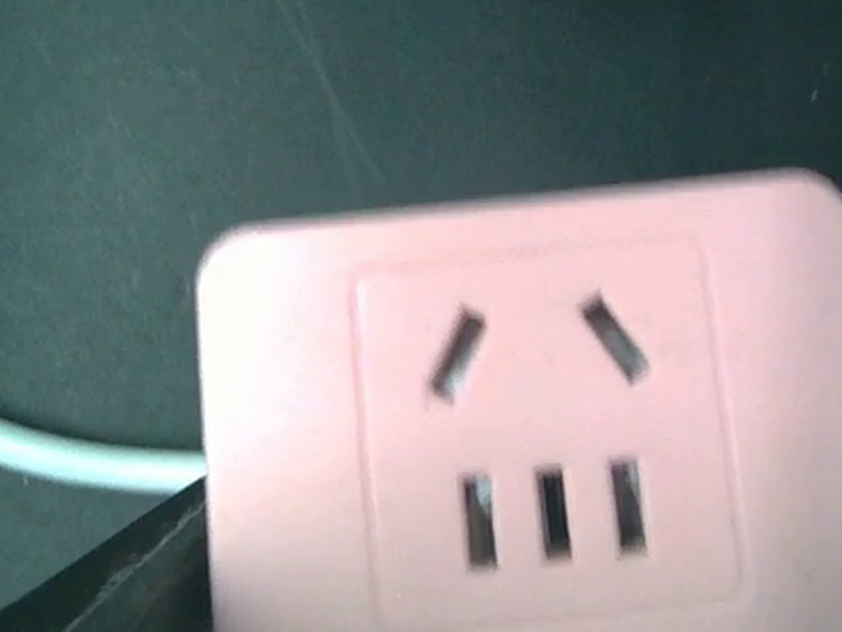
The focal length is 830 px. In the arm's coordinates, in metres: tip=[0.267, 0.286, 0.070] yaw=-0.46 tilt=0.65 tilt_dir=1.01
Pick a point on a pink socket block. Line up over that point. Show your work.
Pink socket block: pixel (546, 453)
Where the gripper would land: (559, 499)
Offset right in the picture ~ -0.004 m
Offset up in the picture ~ 0.008 m
Picture right, in the arm's axes = (cos(yaw), sin(yaw)) = (cos(-0.46), sin(-0.46)) = (0.896, -0.444)
Picture up, in the arm's axes = (-sin(yaw), cos(yaw)) = (0.444, 0.896)
Move = offset right * picture right + offset up * picture up = -0.004 * (0.896, -0.444) + 0.008 * (0.444, 0.896) = (0.000, 0.009) m
Goal = tip + move = (0.267, 0.286) + (0.000, 0.009) = (0.267, 0.295) m
Distance to move = sqrt(0.000**2 + 0.009**2) = 0.009 m
Lined up to begin with (within 0.02 m)? 0.009 < 0.02, so yes
